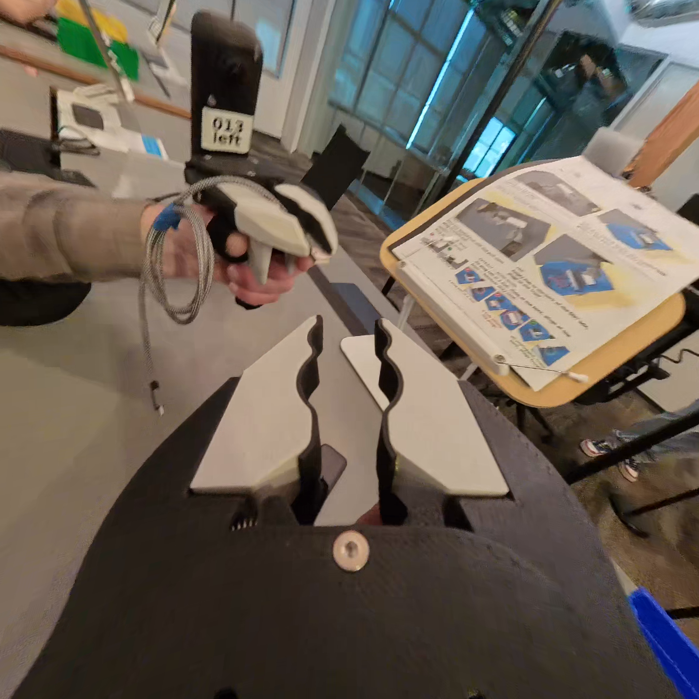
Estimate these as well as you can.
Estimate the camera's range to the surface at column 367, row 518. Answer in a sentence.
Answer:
Its depth is about 32.5 centimeters.
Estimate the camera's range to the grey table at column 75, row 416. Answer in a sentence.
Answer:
Its depth is about 28.5 centimeters.
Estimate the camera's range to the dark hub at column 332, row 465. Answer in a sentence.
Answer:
Its depth is about 35.7 centimeters.
